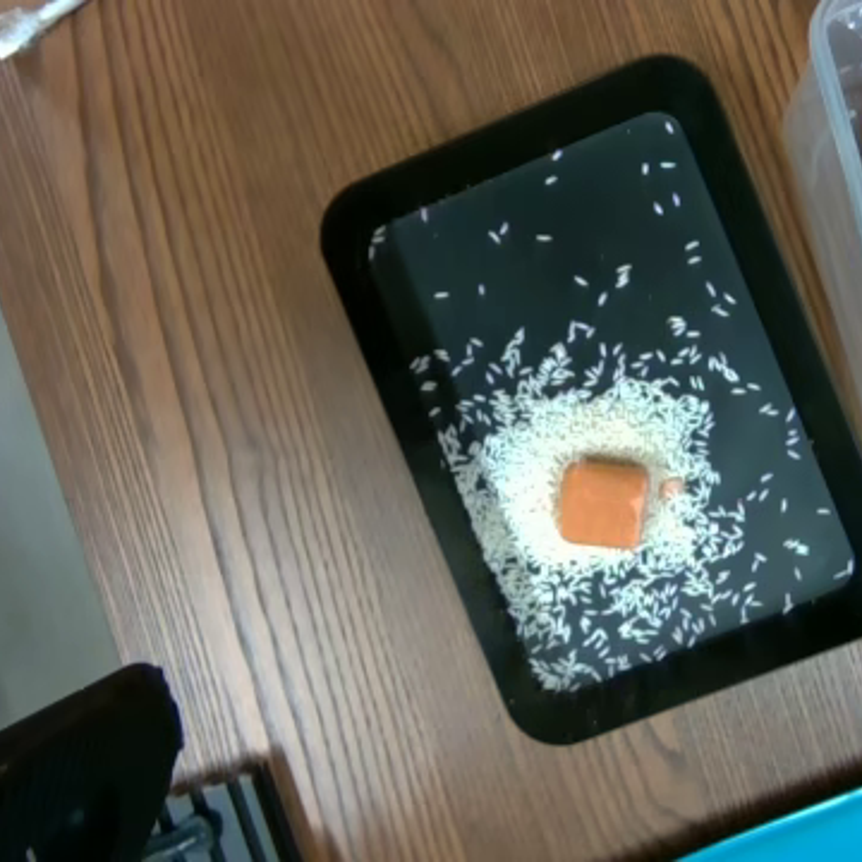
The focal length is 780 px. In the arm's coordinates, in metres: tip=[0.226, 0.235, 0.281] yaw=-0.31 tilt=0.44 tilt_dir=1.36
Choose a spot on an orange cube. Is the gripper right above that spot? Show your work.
Orange cube: at (604, 487)
Going straight down, the gripper lands at: (568, 497)
Gap right in the picture: about 0.016 m
Gap up in the picture: about 0.005 m
Picture right, in the arm's axes = (cos(yaw), sin(yaw)) = (cos(-0.31), sin(-0.31)) = (0.952, -0.305)
Picture up, in the arm's axes = (-sin(yaw), cos(yaw)) = (0.305, 0.952)
Move = gap right * picture right + gap up * picture up = 0.016 * (0.952, -0.305) + 0.005 * (0.305, 0.952) = (0.017, 0.000) m
Target = tip + move = (0.226, 0.235) + (0.017, 0.000) = (0.243, 0.235) m
Distance to move = sqrt(0.017^2 + 0.000^2) = 0.017 m
Lined up (within 0.02 m)? 0.017 < 0.02, so yes
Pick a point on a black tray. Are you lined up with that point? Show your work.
Black tray: at (657, 85)
Going straight down, the gripper lands at: (568, 497)
Gap right in the picture: about 0.040 m
Gap up in the picture: about 0.194 m
Picture right, in the arm's axes = (cos(yaw), sin(yaw)) = (cos(-0.31), sin(-0.31)) = (0.952, -0.305)
Picture up, in the arm's axes = (-sin(yaw), cos(yaw)) = (0.305, 0.952)
Move = gap right * picture right + gap up * picture up = 0.040 * (0.952, -0.305) + 0.194 * (0.305, 0.952) = (0.097, 0.172) m
Target = tip + move = (0.226, 0.235) + (0.097, 0.172) = (0.323, 0.407) m
Distance to move = sqrt(0.097^2 + 0.172^2) = 0.197 m
Lined up (within 0.02 m)? 0.197 >= 0.02, so no
